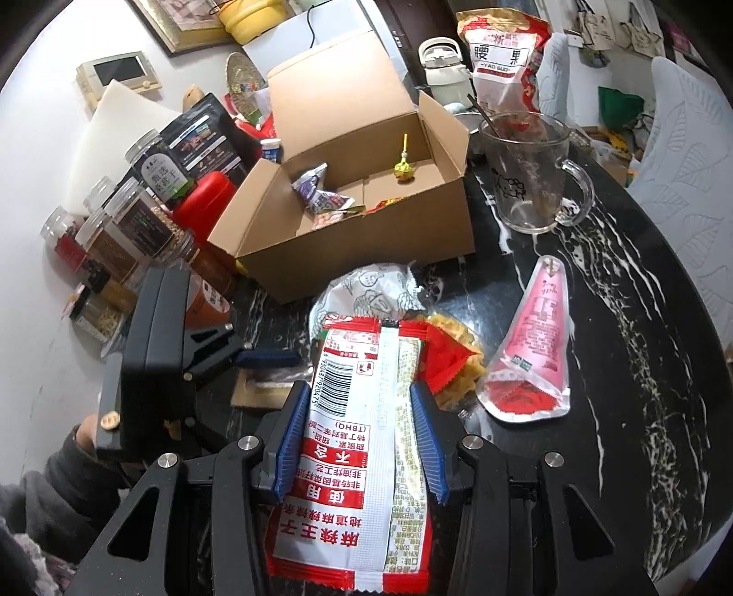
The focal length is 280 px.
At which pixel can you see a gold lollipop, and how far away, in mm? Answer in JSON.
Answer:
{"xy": [403, 168], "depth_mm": 360}

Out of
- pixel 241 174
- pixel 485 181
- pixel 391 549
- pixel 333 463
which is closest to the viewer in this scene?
pixel 391 549

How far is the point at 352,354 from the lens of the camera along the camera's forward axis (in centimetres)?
13.6

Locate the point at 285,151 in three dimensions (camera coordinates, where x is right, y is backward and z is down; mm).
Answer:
(-124, -399, -265)

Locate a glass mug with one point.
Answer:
(536,174)

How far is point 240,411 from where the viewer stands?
0.880 ft

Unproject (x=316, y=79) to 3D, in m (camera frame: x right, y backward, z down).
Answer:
(-0.078, -0.365, -0.411)

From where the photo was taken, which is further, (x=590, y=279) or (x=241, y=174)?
(x=241, y=174)

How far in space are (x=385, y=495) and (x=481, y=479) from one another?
37 mm

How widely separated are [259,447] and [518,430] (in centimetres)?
17.0

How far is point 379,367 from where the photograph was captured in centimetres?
13.0

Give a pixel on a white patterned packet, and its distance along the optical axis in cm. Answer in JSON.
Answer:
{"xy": [367, 289], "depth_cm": 22.0}

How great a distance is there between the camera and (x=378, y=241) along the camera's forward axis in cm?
24.7

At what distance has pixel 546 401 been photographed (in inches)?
6.10

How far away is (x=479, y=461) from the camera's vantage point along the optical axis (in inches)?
2.63

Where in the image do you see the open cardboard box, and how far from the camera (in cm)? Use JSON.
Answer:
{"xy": [367, 220], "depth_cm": 22.7}

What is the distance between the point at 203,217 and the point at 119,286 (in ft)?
0.57

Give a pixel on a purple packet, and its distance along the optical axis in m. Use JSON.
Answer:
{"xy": [316, 188], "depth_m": 0.383}

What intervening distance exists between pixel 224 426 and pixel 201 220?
268 millimetres

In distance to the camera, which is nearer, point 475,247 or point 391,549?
point 391,549

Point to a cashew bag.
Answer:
[504, 51]

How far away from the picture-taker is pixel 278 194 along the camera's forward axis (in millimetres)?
383

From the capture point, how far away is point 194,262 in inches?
13.10
